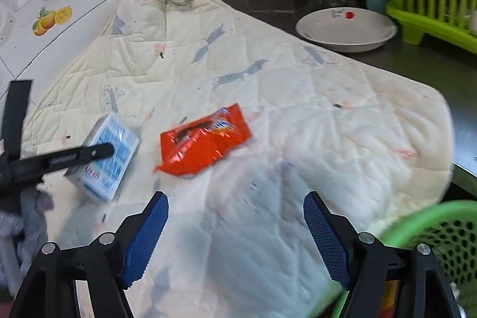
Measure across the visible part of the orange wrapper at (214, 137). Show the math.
True span ≈ 9.8 cm
Edge pixels: (161, 161), (247, 124)
Span in the image = √((247 − 161)² + (161 − 124)²) = 94 px
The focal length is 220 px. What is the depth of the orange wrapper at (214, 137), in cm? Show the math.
Depth = focal length × true span / span in the image = 220 × 9.8 / 94 = 22.9 cm
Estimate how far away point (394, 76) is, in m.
0.21
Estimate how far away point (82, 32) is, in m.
0.36
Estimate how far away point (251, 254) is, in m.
0.16
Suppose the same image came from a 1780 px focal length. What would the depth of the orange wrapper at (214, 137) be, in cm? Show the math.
Depth = focal length × true span / span in the image = 1780 × 9.8 / 94 = 185.6 cm
